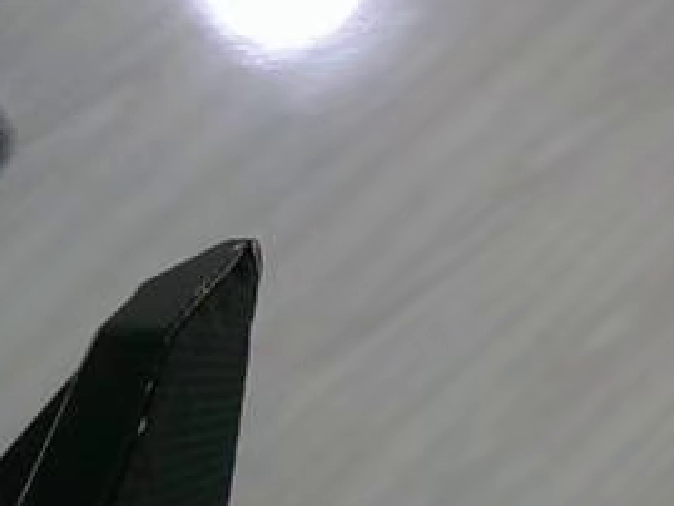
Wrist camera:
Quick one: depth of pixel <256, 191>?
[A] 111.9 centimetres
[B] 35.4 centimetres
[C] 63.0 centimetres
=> [C]
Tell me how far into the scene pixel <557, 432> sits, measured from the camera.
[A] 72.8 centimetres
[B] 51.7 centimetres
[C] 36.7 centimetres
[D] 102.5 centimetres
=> [A]
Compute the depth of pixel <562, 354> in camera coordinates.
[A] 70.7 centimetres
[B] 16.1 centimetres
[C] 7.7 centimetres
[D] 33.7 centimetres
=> [A]
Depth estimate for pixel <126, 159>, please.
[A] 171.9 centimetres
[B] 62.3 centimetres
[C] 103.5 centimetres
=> [B]
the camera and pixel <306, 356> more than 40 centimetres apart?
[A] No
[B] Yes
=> [B]
